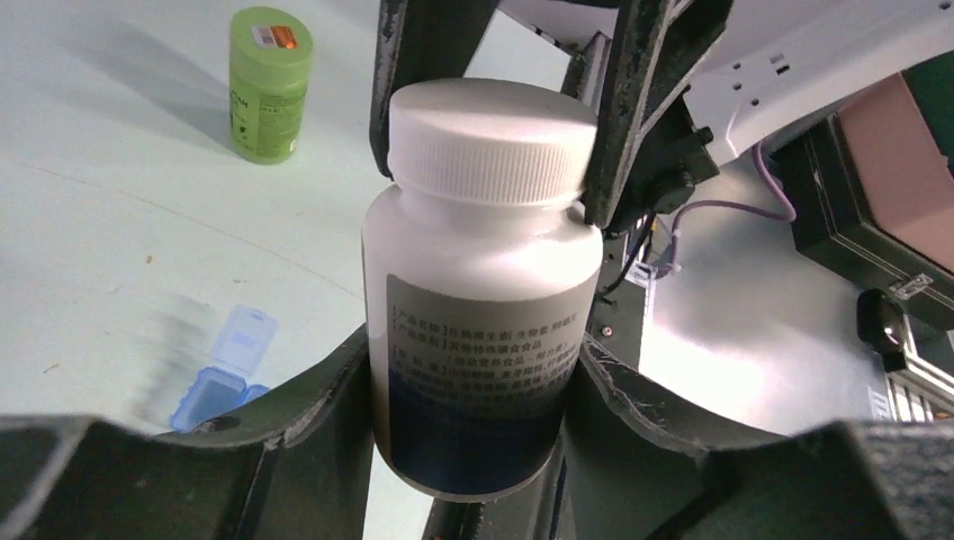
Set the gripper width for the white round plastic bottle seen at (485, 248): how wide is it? About 4.6 cm.
